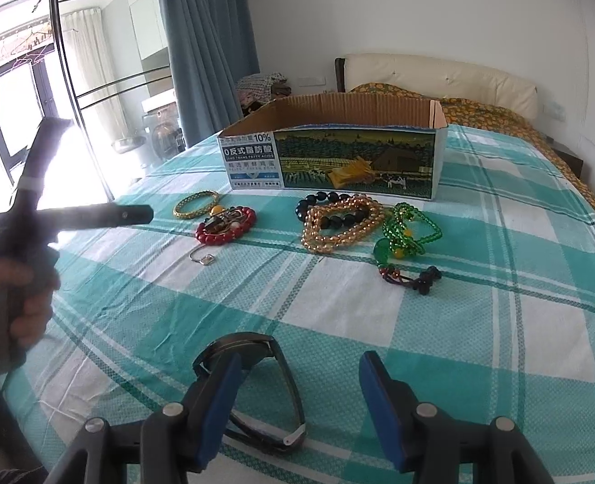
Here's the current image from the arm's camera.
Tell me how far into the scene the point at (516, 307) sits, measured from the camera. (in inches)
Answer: 6.4 inches
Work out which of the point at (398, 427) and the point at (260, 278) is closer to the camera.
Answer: The point at (398, 427)
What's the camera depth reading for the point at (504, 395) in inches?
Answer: 4.5 inches
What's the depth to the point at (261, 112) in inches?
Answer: 18.0 inches
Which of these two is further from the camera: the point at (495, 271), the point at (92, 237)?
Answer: The point at (92, 237)
